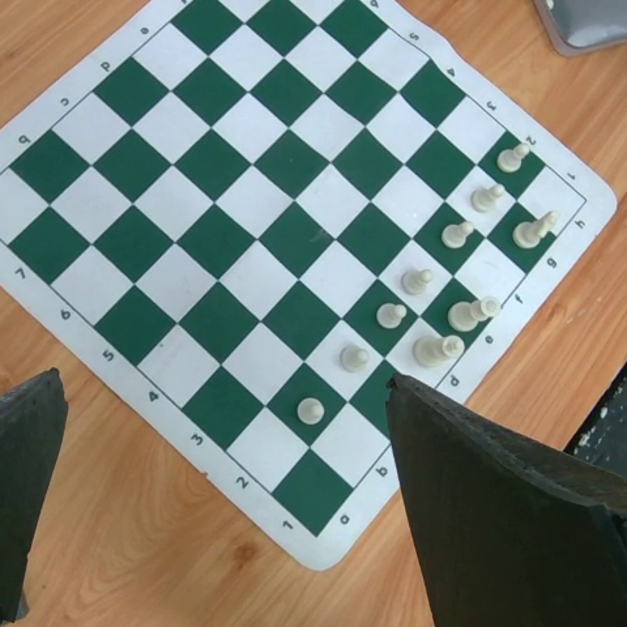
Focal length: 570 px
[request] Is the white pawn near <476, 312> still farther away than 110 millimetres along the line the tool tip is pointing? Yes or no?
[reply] Yes.
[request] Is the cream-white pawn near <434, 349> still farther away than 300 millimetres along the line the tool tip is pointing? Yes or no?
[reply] No.
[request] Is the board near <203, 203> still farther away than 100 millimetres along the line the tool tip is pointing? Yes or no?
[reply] Yes.
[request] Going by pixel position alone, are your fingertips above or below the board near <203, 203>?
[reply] Below.
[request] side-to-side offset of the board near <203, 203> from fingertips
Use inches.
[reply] left by 0.7
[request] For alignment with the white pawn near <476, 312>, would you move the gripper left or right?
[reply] right
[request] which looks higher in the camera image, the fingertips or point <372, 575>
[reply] The fingertips.
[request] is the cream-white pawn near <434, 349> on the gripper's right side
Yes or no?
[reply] Yes.
